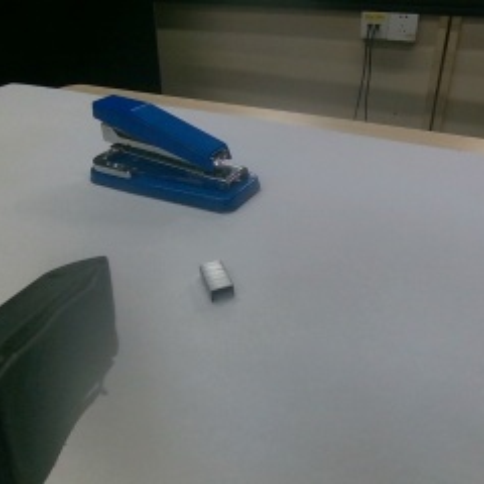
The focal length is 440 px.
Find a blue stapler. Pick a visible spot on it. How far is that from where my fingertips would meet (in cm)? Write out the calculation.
Where the fingertips would meet: pixel (320, 266), depth ≈ 11.2 cm
Blue stapler: pixel (162, 162), depth ≈ 32.3 cm
Forward = object depth − fingertip depth = 32.3 − 11.2 = 21.1 cm
Right of the fingertips ≈ -10.0 cm
Down from the fingertips ≈ -6.5 cm
Distance = √(forward² + right² + down²) = √(21.1² + (-10.0)² + (-6.5)²) = 24.2 cm
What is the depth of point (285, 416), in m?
0.171
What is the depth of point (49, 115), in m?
0.487
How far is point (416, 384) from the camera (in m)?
0.183
